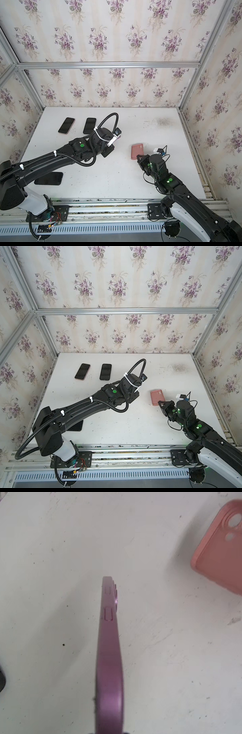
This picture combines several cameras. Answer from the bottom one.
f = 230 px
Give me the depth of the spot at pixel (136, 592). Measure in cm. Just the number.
31.5
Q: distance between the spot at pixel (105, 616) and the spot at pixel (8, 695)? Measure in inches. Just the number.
12.2
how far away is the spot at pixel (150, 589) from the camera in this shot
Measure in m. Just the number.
0.310
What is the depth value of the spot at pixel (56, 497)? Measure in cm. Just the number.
40.8
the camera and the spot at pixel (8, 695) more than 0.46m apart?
no
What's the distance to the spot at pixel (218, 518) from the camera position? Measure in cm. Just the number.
24.0
